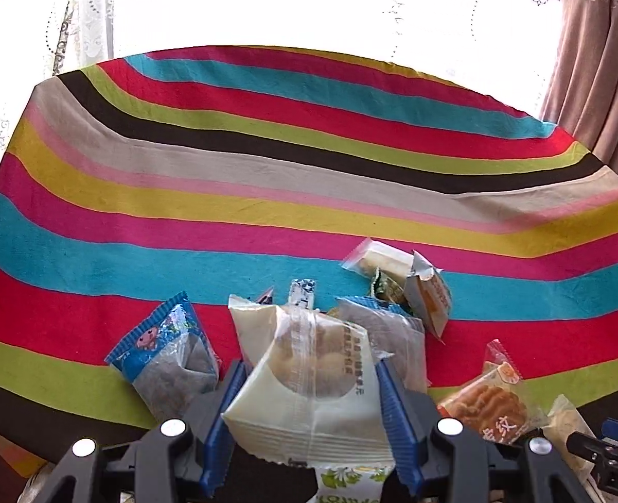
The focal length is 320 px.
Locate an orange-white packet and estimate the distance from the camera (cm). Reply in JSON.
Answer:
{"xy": [428, 295], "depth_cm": 22.5}

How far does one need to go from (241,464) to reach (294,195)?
0.981ft

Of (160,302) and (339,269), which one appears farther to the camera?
(339,269)

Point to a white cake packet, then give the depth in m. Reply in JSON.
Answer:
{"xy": [310, 388], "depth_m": 0.091}

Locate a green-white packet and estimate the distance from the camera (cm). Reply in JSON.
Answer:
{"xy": [346, 501], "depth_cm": 12.9}

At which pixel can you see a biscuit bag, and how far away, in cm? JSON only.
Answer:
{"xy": [490, 408], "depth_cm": 15.5}

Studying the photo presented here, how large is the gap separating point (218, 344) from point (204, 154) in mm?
274

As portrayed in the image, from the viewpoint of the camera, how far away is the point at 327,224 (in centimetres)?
35.6

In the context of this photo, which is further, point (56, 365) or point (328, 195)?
point (328, 195)

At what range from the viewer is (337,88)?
51.6 cm

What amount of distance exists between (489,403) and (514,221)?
342mm

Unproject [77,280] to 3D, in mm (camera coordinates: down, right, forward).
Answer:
(21, -227, 251)

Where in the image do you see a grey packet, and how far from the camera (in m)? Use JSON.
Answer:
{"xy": [387, 331], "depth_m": 0.174}

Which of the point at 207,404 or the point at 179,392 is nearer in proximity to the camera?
the point at 207,404

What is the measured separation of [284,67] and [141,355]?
519 millimetres

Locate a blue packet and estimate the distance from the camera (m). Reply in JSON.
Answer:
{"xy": [165, 362], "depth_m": 0.171}

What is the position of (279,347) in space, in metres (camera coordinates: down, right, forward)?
(0.031, -0.010, 0.100)

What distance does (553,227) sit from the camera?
365 millimetres

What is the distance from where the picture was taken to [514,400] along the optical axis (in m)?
0.158

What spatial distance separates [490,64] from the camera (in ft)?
1.650

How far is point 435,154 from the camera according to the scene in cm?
49.9

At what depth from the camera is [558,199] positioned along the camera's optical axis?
378 mm

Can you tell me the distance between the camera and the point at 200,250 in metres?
0.301
